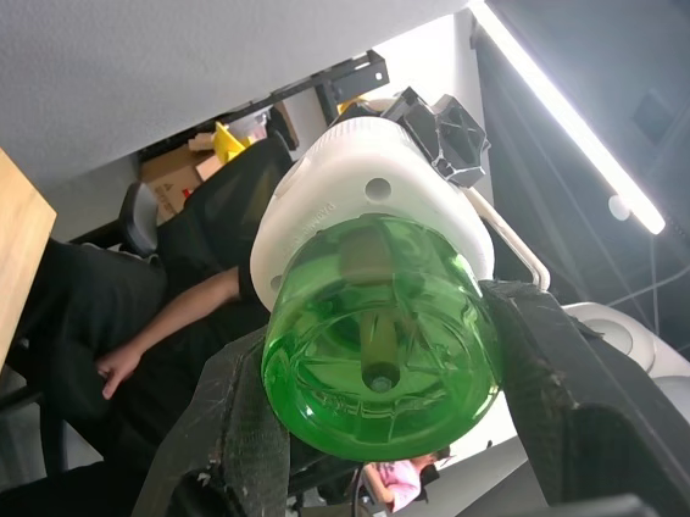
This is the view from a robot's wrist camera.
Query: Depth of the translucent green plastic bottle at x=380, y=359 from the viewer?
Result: Around 8.3 centimeters.
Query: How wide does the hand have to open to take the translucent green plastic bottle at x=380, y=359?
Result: 4.0 centimeters, roughly.
